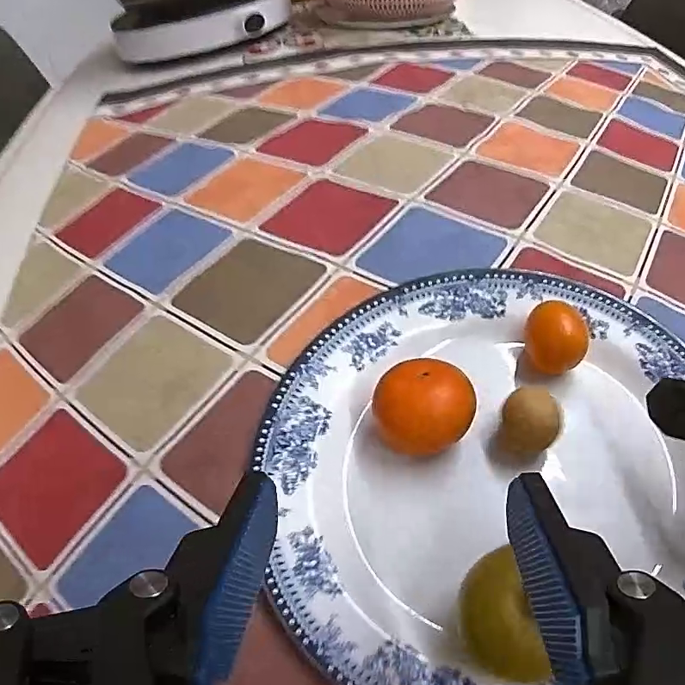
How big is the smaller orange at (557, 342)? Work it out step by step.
Real size ≈ 3.4 cm
Edge pixels: (557, 300), (557, 376)
Size in pixels = 376 - 300 = 76 px
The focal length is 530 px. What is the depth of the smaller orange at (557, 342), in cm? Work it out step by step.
Depth = focal length · real size / size in pixels = 530 · 3.4 / 76 = 23.7 cm
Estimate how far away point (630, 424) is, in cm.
22.2
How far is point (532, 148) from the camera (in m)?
0.380
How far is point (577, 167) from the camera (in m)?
0.364
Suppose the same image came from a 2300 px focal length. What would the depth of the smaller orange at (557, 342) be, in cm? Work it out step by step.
Depth = focal length · real size / size in pixels = 2300 · 3.4 / 76 = 102.9 cm
